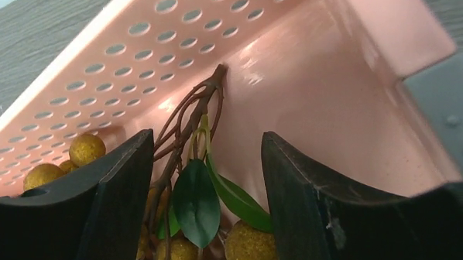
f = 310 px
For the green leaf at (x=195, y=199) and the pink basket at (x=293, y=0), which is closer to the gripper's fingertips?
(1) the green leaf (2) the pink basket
1
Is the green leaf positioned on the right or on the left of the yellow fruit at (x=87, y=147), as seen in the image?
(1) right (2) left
1
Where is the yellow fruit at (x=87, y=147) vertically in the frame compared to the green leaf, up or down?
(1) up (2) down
1
